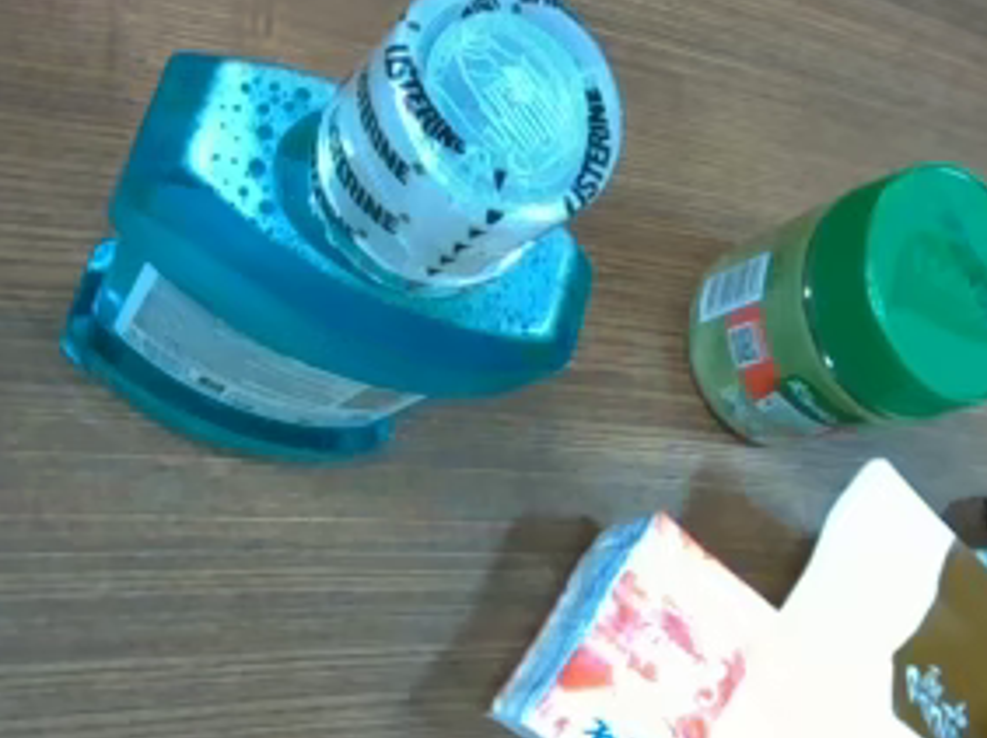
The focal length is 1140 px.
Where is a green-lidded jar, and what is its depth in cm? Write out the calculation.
Position in the image: (869, 316)
Endpoints: (819, 206), (904, 417)
Apparent span = √((904 − 819)² + (417 − 206)²) = 227 px
True span ≈ 6.1 cm
Distance = focal length × true span ÷ apparent span = 1140 × 6.1 ÷ 227 = 30.6 cm
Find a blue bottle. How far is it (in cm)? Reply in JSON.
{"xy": [341, 271], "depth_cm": 16.1}
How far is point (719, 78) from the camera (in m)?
0.376
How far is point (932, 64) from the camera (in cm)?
42.7
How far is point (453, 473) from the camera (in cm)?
31.8
